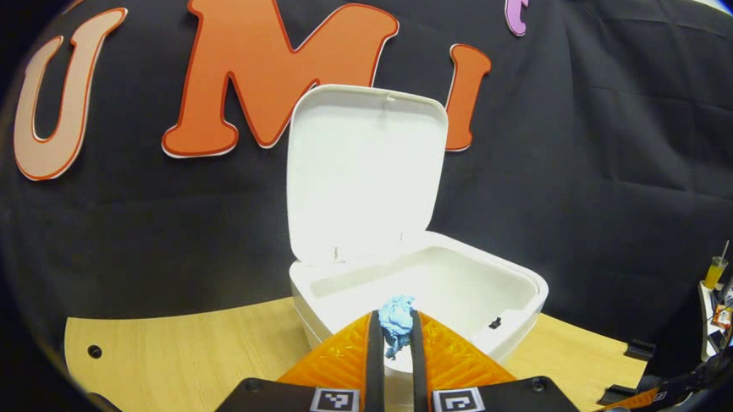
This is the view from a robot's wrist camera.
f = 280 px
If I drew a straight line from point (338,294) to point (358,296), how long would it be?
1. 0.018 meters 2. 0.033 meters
2
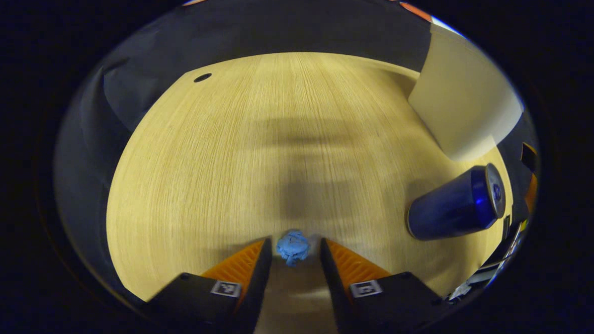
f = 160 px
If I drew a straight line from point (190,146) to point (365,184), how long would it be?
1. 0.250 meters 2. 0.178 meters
1
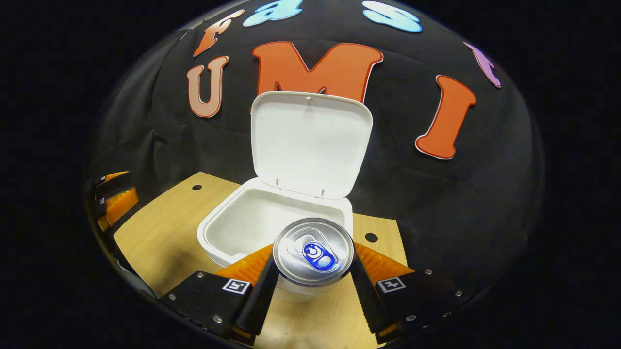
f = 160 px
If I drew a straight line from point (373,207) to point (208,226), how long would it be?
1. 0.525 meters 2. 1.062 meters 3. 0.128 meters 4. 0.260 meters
1
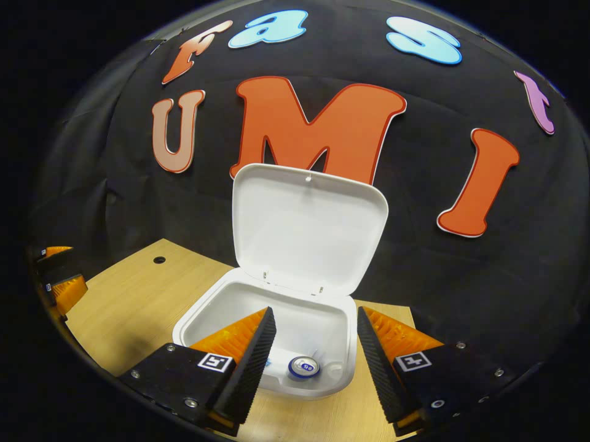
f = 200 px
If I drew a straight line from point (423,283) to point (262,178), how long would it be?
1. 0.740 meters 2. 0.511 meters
2
